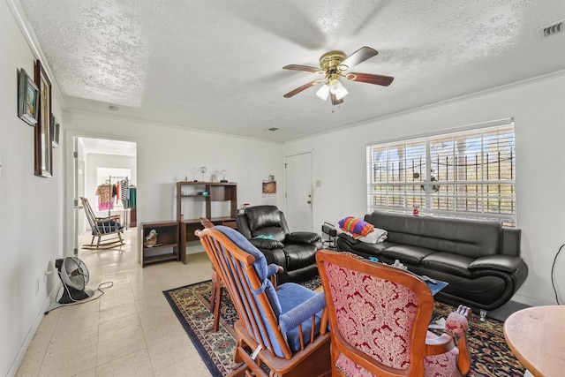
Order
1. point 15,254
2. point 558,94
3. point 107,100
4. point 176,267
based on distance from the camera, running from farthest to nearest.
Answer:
point 176,267 > point 107,100 > point 558,94 > point 15,254

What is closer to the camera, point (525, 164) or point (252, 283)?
point (252, 283)

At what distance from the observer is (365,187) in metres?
4.36

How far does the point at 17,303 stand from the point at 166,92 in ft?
8.14

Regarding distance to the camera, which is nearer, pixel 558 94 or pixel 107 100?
pixel 558 94

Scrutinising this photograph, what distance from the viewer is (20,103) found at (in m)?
1.75

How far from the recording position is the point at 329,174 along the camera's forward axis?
5.01 meters

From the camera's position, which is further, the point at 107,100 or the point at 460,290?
the point at 107,100

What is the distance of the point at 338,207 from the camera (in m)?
4.81

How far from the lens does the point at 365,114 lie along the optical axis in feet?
13.1

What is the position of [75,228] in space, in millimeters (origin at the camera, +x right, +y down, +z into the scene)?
(-3314, 636, 3812)

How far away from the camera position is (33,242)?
2070 millimetres

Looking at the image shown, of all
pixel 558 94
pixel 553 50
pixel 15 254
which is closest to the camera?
pixel 15 254

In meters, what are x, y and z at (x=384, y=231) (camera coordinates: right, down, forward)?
(1.55, 0.66, 3.61)

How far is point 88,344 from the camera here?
6.41 feet

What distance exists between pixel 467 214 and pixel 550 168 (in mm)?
962

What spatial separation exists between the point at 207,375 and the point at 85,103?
3902mm

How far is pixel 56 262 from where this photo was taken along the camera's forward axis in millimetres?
2695

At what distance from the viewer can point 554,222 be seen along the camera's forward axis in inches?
101

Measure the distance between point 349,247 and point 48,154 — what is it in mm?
3859

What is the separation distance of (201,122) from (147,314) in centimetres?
319

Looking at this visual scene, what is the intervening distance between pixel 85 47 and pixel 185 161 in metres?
2.74

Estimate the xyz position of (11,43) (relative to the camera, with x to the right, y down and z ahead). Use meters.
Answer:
(-1.85, -0.98, 1.62)
